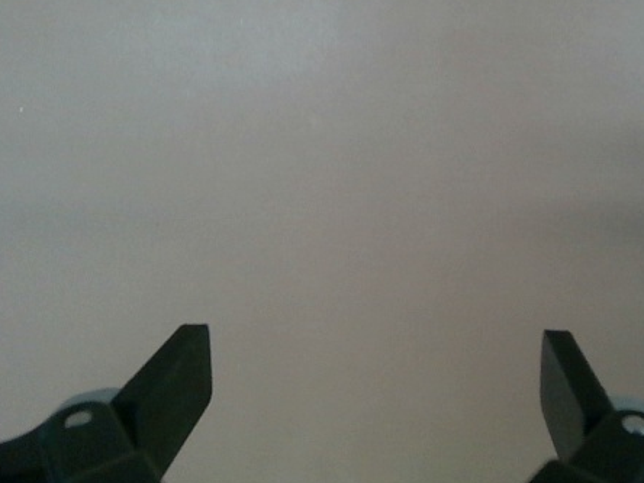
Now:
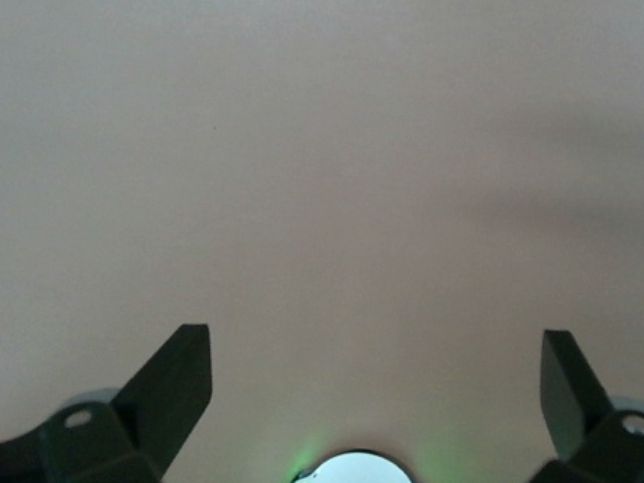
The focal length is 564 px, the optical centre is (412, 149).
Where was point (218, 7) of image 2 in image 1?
[148, 108]
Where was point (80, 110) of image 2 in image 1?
[29, 220]
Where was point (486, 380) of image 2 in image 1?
[455, 451]
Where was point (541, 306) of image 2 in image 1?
[499, 368]
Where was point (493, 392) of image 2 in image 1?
[464, 463]
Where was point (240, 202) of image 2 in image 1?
[188, 293]
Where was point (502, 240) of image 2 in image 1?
[449, 304]
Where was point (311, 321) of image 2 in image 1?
[271, 406]
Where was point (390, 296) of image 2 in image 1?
[346, 373]
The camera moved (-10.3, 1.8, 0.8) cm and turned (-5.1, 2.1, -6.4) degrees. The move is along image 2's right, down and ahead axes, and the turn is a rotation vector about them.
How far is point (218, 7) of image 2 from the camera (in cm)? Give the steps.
In image 1: (148, 108)
Lens distortion: small
Corrected for the turn = (148, 108) rotated by (5.1, -2.1, 6.4) degrees = (128, 25)
Shift in x = 128 - 218 = -90 px
Pixels from centre = 128 - 412 = -284 px
Depth = (focal length · move right - pixels from centre · move ahead) / shift = (564 · (-10.3) - (-284) · 0.8) / (-90) = (-5809.2 - (-227.2)) / (-90) = -5582 / (-90) = 62.0 cm
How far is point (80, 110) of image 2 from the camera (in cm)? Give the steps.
In image 1: (29, 220)
Lens distortion: small
Corrected for the turn = (29, 220) rotated by (5.1, -2.1, 6.4) degrees = (-3, 126)
Shift in x = -3 - 80 = -83 px
Pixels from centre = -3 - 412 = -415 px
Depth = (focal length · move right - pixels from centre · move ahead) / shift = (564 · (-10.3) - (-415) · 0.8) / (-83) = (-5809.2 - (-332)) / (-83) = -5477.2 / (-83) = 66.0 cm
